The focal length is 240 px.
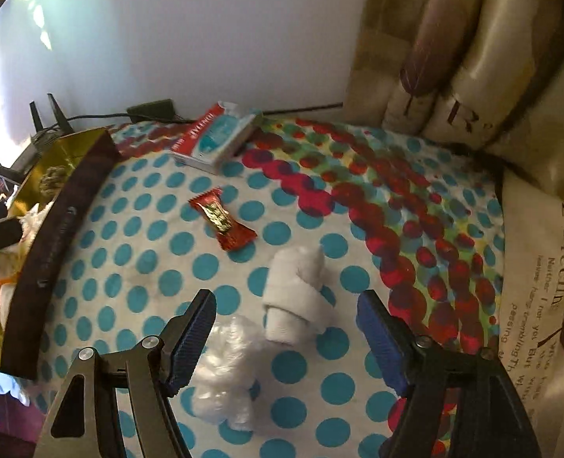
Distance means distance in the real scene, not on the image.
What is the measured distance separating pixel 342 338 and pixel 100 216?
280mm

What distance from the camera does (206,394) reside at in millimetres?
112

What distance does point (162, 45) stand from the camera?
233 millimetres

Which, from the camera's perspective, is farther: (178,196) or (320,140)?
(320,140)

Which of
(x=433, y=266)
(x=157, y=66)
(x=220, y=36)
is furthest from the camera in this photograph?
(x=157, y=66)

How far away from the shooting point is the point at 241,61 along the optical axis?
0.255 meters

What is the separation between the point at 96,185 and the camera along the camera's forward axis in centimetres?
24.1

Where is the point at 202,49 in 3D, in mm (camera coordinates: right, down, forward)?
(-107, -238, 242)

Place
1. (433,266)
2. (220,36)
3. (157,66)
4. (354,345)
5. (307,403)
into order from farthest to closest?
1. (157,66)
2. (220,36)
3. (433,266)
4. (354,345)
5. (307,403)

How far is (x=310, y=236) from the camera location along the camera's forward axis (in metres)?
0.204

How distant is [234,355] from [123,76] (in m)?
0.422

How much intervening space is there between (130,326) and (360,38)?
0.360 metres

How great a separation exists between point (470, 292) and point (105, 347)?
32.6 cm

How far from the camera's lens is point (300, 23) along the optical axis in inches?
8.04

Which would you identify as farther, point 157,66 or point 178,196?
point 157,66

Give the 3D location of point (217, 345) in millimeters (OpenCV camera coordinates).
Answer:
(-40, 72, 132)

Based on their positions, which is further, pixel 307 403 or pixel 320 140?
pixel 320 140

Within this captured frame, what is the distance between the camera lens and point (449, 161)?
0.262m

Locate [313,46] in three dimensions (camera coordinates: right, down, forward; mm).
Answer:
(36, -218, 227)

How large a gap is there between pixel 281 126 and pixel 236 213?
146 millimetres

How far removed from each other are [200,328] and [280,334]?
0.057 m

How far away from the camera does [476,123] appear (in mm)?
181

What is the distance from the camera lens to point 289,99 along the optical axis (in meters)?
0.291
